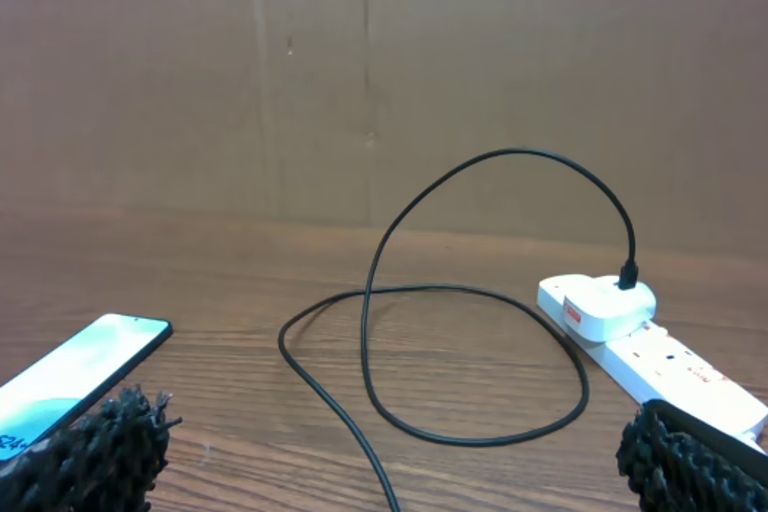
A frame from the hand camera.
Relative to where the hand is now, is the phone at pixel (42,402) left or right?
left
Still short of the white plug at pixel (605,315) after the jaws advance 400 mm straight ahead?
no
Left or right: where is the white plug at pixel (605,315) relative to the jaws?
right
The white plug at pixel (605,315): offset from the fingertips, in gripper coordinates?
right by 15.3 cm, down by 13.0 cm, forward by 24.4 cm
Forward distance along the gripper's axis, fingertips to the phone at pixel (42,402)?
19.2 cm
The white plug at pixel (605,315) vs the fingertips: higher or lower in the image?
higher
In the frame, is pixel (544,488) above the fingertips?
no
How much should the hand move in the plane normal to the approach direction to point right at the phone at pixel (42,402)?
left by 26.5 cm, down by 17.3 cm
